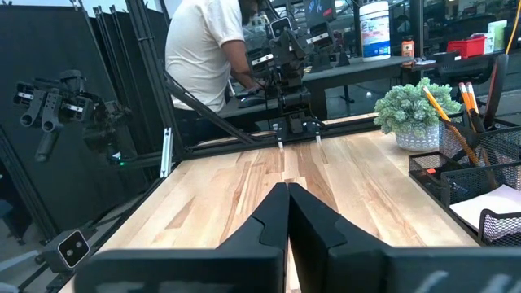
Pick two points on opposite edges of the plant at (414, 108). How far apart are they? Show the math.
Actual size ≈ 9.9 cm
Endpoints: (398, 86), (428, 126)
Size in pixels = √((428 − 398)² + (126 − 86)²) = 50 px
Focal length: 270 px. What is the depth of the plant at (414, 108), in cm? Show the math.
Distance from the camera = focal length × actual size / size in pixels = 270 × 9.9 / 50 = 53.5 cm
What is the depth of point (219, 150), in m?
0.779
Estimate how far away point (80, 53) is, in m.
2.140
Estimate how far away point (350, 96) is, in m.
3.483
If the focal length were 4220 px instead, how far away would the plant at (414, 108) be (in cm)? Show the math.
Distance from the camera = focal length × actual size / size in pixels = 4220 × 9.9 / 50 = 835.6 cm
